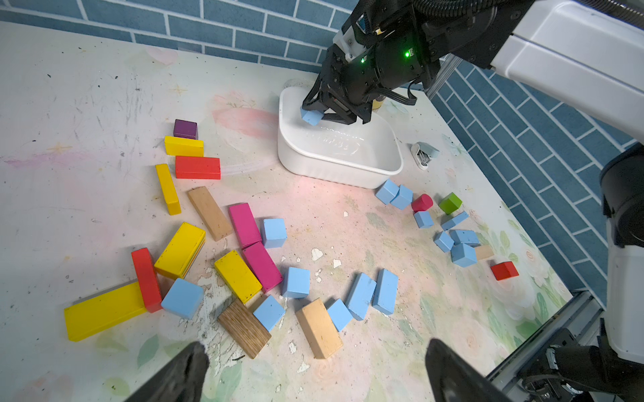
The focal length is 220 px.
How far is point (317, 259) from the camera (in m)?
0.342
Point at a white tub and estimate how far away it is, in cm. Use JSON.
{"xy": [305, 152], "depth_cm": 34.6}
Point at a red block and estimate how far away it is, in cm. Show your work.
Position in the image: (142, 258)
Opposite edges: (139, 249), (156, 311)
Apparent size = √((156 − 139)² + (311 − 249)²) = 64 px
True size ≈ 6.3 cm
Depth = focal length × true size / apparent size = 220 × 6.3 / 64 = 21.7 cm
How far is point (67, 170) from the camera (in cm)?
27.5
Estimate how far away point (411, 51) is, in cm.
23.9
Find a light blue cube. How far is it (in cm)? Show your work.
Position in the image: (182, 300)
Opposite edges: (168, 291), (198, 306)
Apparent size = √((198 − 168)² + (306 − 291)²) = 34 px
True size ≈ 3.4 cm
Depth = focal length × true size / apparent size = 220 × 3.4 / 34 = 22.0 cm
